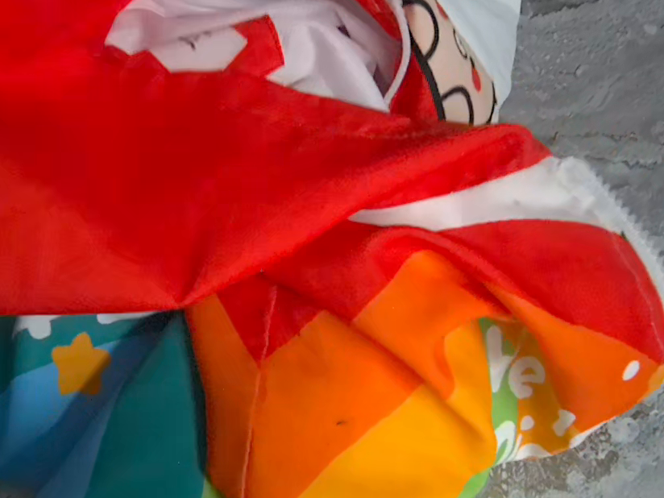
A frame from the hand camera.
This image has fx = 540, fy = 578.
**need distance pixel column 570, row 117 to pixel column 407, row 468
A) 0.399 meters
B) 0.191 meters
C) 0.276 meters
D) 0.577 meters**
C

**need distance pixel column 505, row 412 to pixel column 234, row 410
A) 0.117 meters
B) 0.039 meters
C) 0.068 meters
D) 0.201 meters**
A

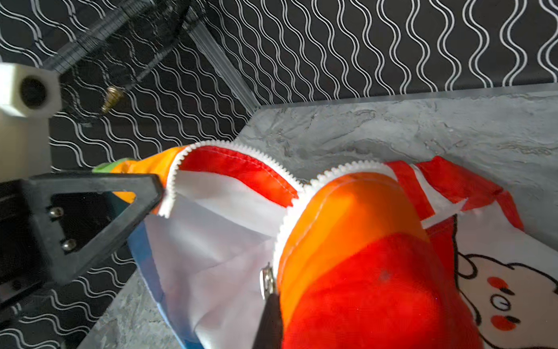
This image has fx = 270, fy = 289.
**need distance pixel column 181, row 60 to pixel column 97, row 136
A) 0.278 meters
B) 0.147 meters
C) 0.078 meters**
A

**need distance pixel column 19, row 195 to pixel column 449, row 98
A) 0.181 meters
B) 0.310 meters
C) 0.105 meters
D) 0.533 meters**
D

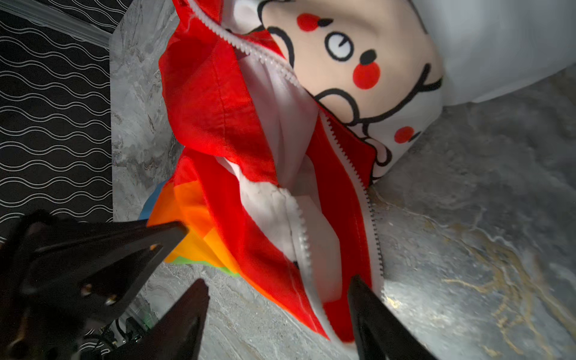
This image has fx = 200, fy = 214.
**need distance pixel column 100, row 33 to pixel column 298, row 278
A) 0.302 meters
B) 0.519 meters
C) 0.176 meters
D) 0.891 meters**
D

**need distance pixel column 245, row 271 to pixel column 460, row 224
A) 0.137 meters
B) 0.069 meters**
A

